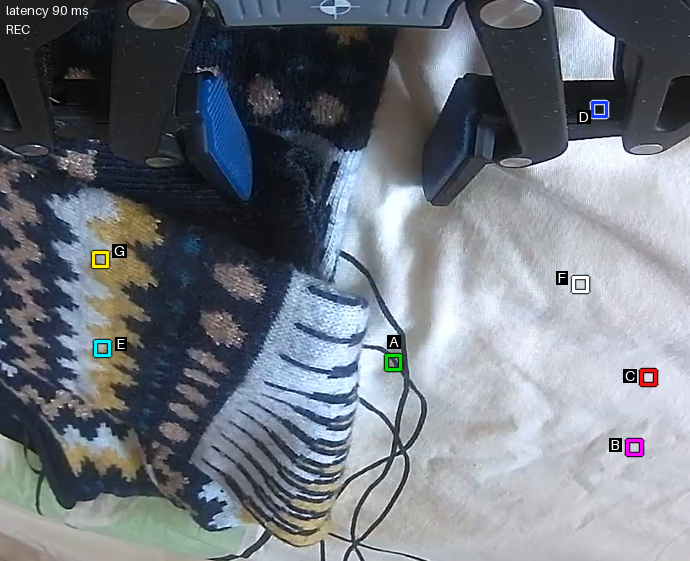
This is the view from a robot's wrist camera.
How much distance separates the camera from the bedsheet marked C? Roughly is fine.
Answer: ~16 cm
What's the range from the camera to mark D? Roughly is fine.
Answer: ~9 cm
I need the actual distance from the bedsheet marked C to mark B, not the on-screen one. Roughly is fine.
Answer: ~4 cm
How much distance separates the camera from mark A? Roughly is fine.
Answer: ~18 cm
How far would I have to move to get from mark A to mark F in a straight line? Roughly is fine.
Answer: ~6 cm
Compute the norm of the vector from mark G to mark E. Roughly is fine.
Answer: ~5 cm
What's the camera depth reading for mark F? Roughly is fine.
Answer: ~15 cm
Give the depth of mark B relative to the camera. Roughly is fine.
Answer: ~18 cm
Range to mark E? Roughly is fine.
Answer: ~19 cm
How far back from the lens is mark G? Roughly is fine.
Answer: ~16 cm
